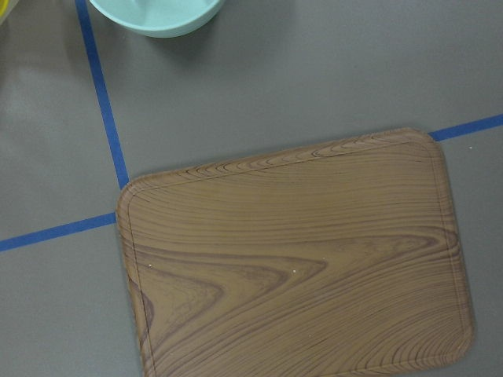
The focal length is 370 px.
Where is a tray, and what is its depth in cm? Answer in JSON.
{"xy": [310, 261], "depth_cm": 32.5}
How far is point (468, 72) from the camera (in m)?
0.344
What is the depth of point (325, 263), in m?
0.325
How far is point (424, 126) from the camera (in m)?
0.343
